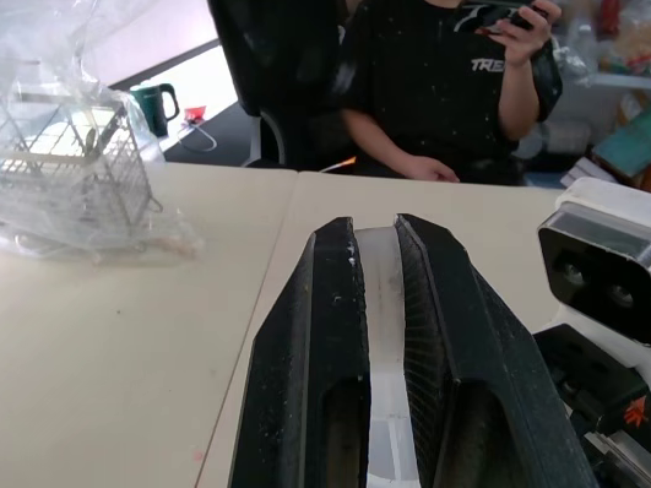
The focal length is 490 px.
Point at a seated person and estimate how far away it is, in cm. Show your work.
Pixel: (449, 59)
Edge pixels: (345, 38), (552, 43)
Size in the image = √((552 − 345)² + (43 − 38)²) = 207 px
Actual size ≈ 45.3 cm
Depth = focal length × actual size ÷ size in the image = 490 × 45.3 ÷ 207 = 107.2 cm
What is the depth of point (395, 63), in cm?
107.5
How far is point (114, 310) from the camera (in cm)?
42.6
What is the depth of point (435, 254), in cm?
8.0
